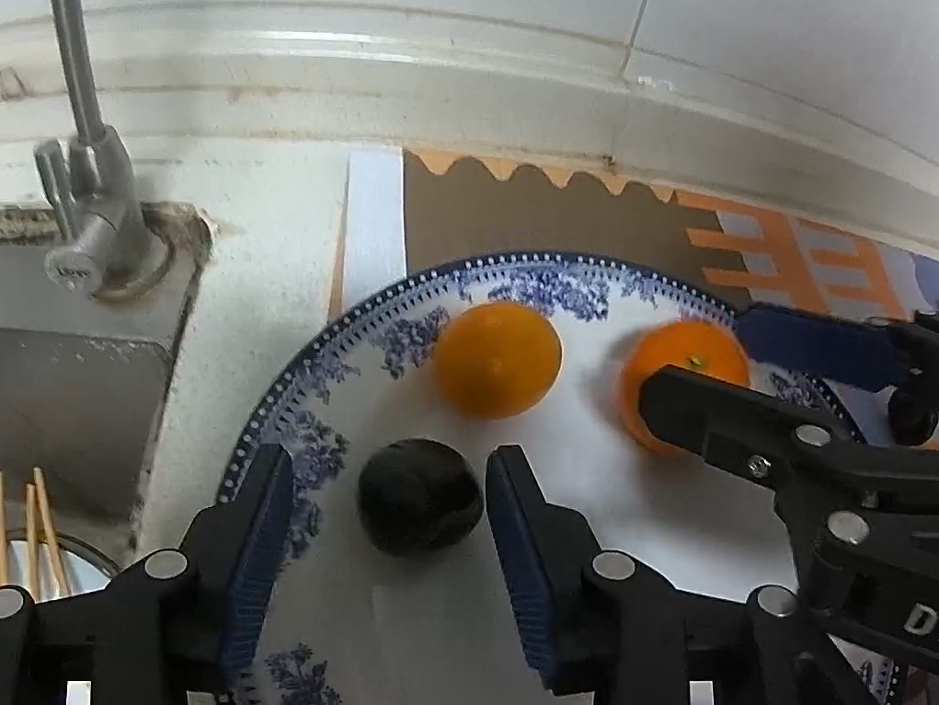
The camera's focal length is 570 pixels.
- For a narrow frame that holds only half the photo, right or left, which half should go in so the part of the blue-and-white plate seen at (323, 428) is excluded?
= right
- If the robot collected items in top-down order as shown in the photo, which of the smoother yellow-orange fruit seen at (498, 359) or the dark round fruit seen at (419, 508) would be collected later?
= the dark round fruit
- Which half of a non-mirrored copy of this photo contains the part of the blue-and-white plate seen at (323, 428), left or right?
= left
